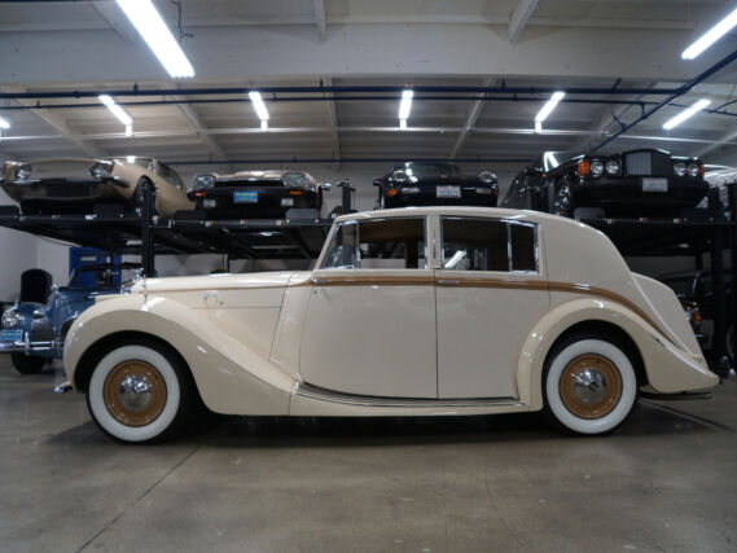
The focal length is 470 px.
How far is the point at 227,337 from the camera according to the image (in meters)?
2.98

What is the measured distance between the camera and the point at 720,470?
2462 millimetres

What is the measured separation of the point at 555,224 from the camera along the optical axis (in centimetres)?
320

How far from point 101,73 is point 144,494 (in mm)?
7397

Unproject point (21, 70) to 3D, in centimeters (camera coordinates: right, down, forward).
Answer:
(-546, -324, 742)

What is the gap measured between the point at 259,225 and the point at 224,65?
10.1 feet

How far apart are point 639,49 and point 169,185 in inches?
310

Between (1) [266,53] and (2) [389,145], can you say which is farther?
(2) [389,145]

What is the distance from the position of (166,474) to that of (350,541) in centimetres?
123

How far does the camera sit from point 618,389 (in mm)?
3093

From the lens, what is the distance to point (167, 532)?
71.6 inches

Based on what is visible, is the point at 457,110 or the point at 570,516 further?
the point at 457,110

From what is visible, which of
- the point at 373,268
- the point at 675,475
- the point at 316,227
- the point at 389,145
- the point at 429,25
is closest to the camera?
the point at 675,475

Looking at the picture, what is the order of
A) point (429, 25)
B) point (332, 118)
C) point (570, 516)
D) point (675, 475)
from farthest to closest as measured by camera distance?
point (332, 118) → point (429, 25) → point (675, 475) → point (570, 516)

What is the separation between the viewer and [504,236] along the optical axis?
3.15 metres

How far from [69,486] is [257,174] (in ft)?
15.0

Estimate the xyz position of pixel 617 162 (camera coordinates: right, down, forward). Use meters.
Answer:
(3.09, -1.41, 5.77)

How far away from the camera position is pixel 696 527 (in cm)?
183

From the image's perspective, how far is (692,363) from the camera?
10.2 ft

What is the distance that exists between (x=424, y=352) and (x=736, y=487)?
1.68 meters

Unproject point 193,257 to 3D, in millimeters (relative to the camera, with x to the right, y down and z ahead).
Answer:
(-4724, -525, 12696)

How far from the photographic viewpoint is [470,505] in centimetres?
204

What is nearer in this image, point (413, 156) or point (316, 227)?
point (316, 227)
